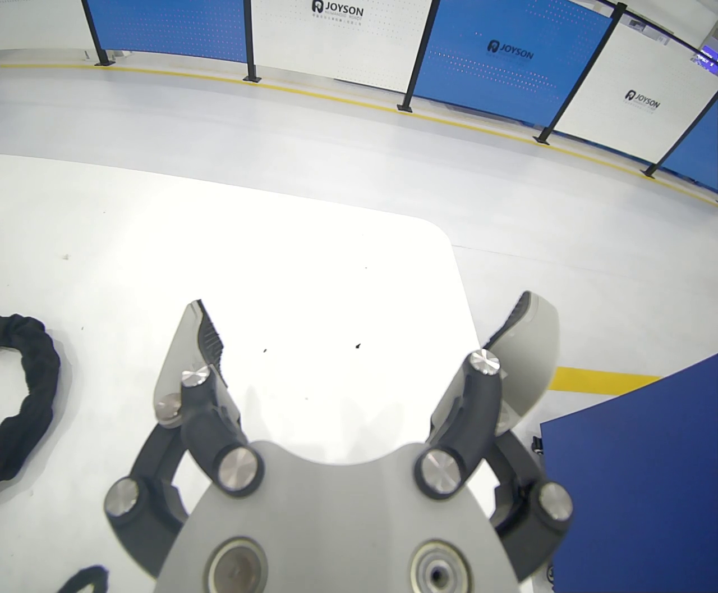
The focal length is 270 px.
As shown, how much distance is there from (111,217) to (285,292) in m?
0.250

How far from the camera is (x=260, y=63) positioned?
7.467ft

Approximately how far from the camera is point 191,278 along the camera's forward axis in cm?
30.0

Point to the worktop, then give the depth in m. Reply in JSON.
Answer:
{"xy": [336, 253], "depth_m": 0.356}

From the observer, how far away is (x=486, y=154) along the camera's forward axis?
2.149m

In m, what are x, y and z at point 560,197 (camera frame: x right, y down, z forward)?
(1.663, -0.691, 1.922)

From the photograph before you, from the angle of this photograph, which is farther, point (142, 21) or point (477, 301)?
point (142, 21)

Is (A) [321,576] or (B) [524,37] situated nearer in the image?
(A) [321,576]

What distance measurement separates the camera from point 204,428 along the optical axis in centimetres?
7.2

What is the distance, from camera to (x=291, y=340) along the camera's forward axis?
0.272 metres

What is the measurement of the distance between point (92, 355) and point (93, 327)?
3.1cm

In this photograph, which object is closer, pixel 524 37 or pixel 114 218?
pixel 114 218

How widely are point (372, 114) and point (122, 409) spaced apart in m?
2.645

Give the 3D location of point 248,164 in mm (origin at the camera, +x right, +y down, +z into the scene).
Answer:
(-563, -737, 1584)

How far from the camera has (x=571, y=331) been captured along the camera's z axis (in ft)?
3.920

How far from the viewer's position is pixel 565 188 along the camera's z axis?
202.8 cm

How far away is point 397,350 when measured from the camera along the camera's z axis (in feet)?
0.927

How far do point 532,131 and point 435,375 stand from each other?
3.337 m
